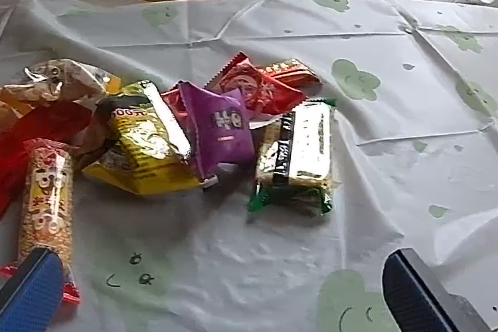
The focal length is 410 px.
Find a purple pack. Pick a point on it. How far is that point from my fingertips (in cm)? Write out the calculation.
Where the fingertips would meet: at (226, 245), depth ≈ 12.9 cm
Purple pack: at (219, 131), depth ≈ 24.0 cm
Ahead = object depth - fingertip depth = 24.0 - 12.9 = 11.1 cm
Right of the fingertips ≈ -0.3 cm
Down from the fingertips ≈ -3.7 cm
Total distance = √(ahead² + right² + down²) = √(11.1² + (-0.3)² + (-3.7)²) = 11.7 cm
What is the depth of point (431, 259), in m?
0.209
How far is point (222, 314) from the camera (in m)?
0.194
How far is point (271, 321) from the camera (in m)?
0.190
